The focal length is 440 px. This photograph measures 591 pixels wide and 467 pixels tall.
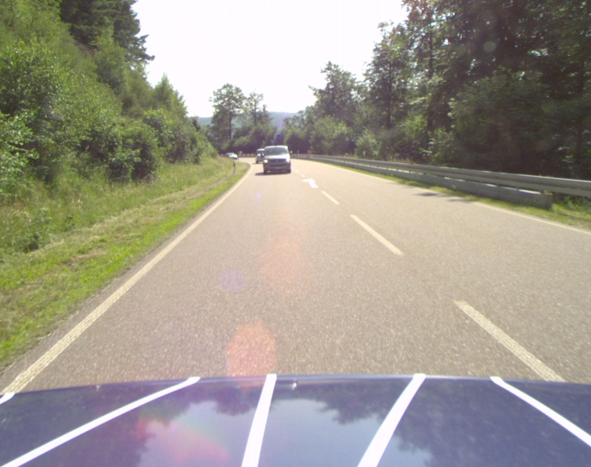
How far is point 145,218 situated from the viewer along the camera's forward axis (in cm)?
1146

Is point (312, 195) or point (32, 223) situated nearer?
point (32, 223)

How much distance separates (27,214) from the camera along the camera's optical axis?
392 inches

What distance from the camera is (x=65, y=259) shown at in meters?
7.28

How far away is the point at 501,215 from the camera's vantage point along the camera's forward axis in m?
10.7

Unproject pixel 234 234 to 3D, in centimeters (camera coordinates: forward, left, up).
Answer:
(895, 126, 0)

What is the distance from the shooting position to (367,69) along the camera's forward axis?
6308cm

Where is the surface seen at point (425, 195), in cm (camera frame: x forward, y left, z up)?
(1507, -438, 136)

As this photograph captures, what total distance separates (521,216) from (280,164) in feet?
69.2

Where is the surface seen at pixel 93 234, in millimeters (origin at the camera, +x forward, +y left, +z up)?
(9273, 4333, 5)

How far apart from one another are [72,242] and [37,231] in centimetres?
92

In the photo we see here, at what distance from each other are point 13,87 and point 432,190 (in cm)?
1361

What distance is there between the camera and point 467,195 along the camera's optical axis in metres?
14.2

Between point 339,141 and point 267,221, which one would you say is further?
point 339,141

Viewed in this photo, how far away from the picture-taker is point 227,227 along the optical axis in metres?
9.81

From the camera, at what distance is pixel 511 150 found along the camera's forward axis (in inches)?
650

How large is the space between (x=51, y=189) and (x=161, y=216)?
2.97m

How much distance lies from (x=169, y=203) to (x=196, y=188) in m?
6.03

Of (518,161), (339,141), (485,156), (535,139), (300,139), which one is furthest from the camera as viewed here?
(300,139)

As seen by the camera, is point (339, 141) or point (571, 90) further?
point (339, 141)

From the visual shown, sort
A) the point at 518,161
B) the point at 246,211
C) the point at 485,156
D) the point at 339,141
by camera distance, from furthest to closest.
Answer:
the point at 339,141 → the point at 518,161 → the point at 485,156 → the point at 246,211

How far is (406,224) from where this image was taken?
971cm

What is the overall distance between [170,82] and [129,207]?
2939 cm
